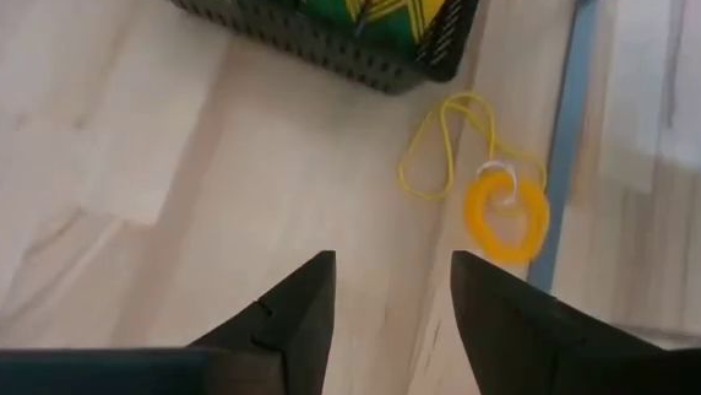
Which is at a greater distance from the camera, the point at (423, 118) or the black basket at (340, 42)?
The point at (423, 118)
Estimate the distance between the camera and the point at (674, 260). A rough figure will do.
25 cm
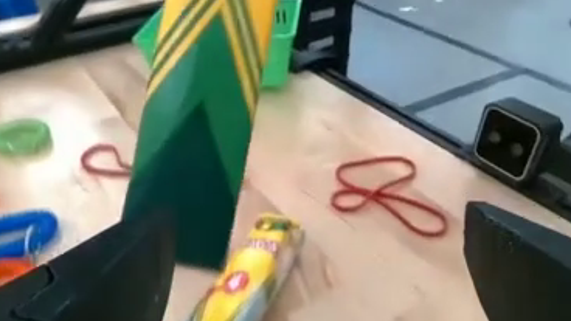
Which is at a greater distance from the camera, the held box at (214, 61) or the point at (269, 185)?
The point at (269, 185)
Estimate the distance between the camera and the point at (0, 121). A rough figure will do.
45 cm
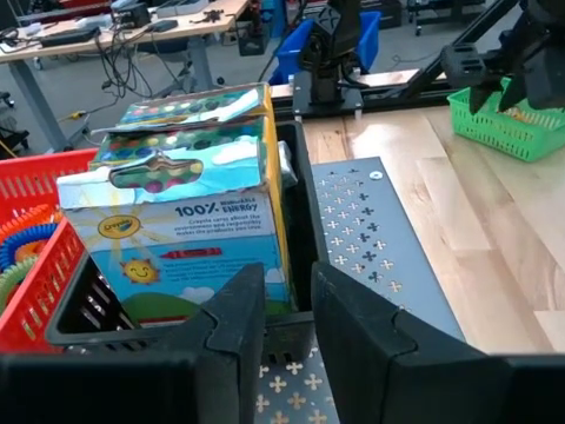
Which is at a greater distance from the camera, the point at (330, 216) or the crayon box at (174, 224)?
The point at (330, 216)
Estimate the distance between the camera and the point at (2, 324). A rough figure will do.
14 cm
